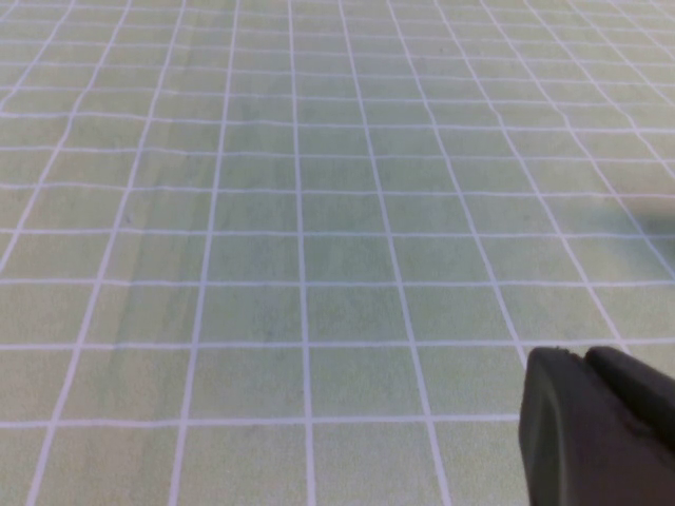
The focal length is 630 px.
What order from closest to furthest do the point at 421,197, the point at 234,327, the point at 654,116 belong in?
the point at 234,327 → the point at 421,197 → the point at 654,116

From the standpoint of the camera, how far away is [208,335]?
288mm

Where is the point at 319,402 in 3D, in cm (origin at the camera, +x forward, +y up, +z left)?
(26.5, -5.9, 0.6)

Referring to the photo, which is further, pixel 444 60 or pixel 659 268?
pixel 444 60

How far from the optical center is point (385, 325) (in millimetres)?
301

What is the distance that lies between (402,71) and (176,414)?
353 mm

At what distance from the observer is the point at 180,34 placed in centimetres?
52.2

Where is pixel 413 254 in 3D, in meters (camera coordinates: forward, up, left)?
(0.341, 0.004, -0.043)

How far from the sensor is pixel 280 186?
0.379 metres

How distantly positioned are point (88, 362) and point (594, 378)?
23.3cm

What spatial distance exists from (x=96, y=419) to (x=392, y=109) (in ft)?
0.998

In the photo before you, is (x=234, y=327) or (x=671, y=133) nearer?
(x=234, y=327)

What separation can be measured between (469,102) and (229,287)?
0.263m

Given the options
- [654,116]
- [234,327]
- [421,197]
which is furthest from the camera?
[654,116]

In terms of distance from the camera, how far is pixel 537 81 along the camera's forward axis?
0.517 meters

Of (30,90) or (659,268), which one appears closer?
(659,268)

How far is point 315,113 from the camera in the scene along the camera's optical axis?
0.448 metres

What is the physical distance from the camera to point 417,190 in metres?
0.387

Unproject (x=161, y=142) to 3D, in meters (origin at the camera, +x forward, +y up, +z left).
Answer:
(0.403, 0.075, 0.108)

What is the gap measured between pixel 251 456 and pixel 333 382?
4.9 cm

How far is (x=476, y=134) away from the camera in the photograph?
444mm

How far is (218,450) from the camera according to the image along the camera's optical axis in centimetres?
24.6

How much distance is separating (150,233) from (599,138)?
0.313 m
